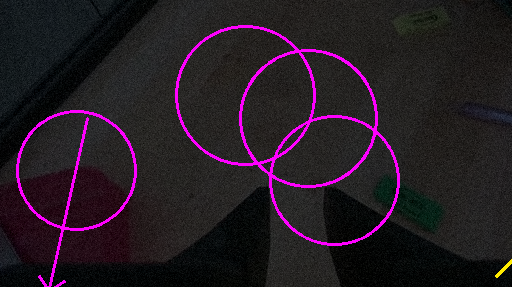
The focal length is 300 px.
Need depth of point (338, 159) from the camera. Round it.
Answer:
24 cm
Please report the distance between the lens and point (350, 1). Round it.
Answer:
31 cm
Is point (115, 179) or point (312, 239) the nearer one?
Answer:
point (312, 239)
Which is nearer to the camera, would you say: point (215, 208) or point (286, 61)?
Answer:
point (215, 208)
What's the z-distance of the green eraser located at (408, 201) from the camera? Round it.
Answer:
21 cm
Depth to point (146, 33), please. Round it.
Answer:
32 cm
